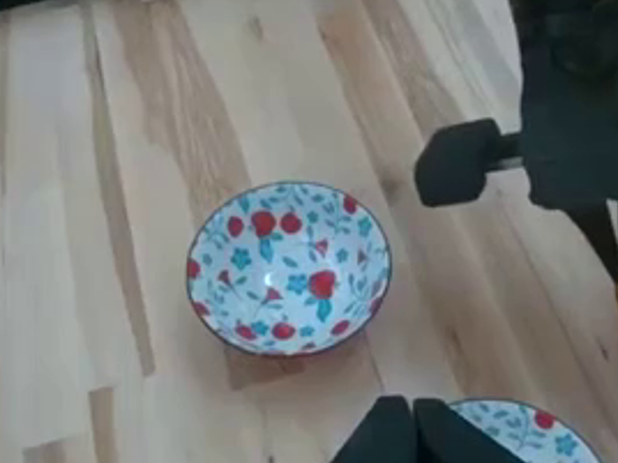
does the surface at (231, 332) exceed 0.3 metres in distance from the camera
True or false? true
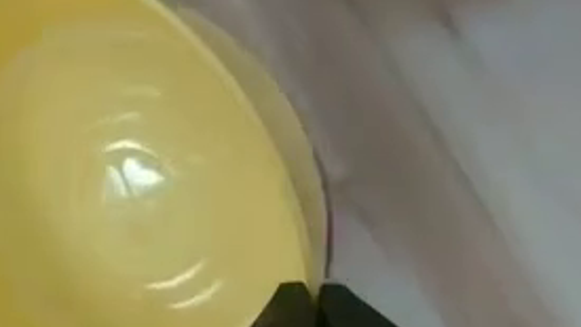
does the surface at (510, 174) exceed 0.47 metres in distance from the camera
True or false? false
